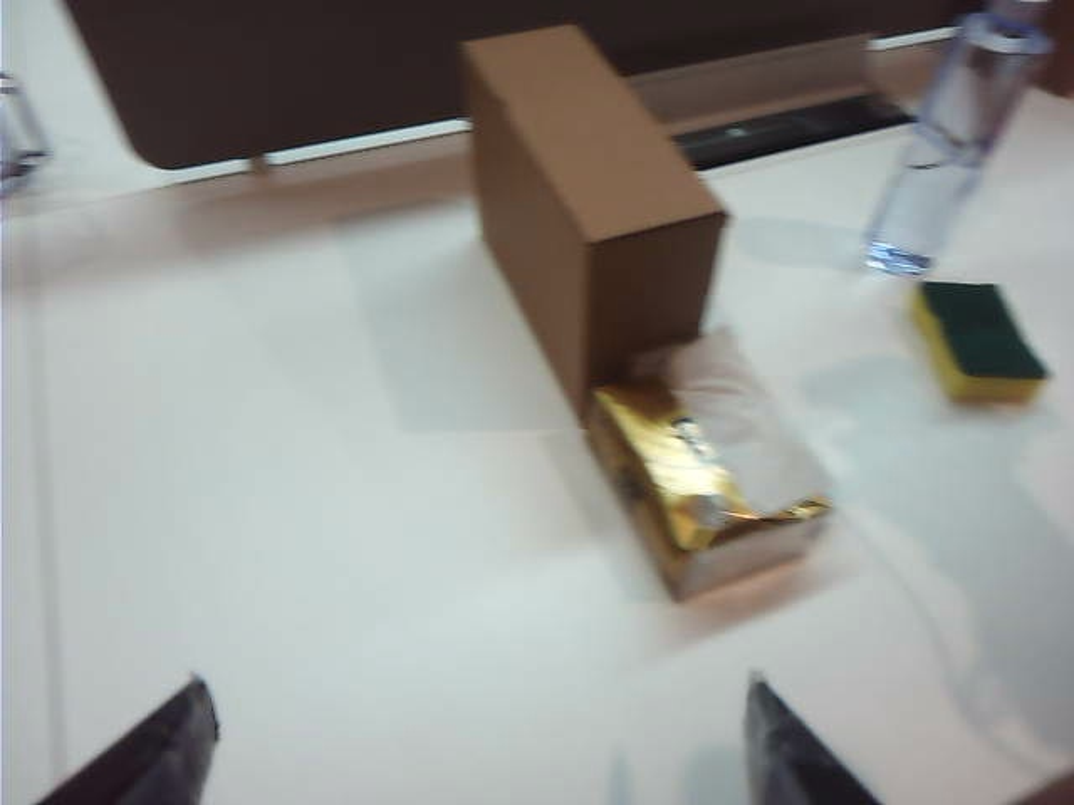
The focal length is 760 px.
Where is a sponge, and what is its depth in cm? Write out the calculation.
Pixel: (985, 364)
Opposite edges: (937, 282), (1007, 400)
Apparent span = √((1007 − 937)² + (400 − 282)²) = 137 px
True span ≈ 11.1 cm
Distance = focal length × true span ÷ apparent span = 760 × 11.1 ÷ 137 = 61.6 cm
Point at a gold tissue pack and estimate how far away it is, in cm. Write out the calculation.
Pixel: (722, 512)
Opposite edges: (659, 370), (766, 566)
Apparent span = √((766 − 659)² + (566 − 370)²) = 223 px
True span ≈ 14.3 cm
Distance = focal length × true span ÷ apparent span = 760 × 14.3 ÷ 223 = 48.7 cm
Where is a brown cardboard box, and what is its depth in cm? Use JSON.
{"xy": [601, 225], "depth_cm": 43.3}
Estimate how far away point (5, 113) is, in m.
0.66
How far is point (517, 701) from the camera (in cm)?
43.4
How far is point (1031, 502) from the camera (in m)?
0.54
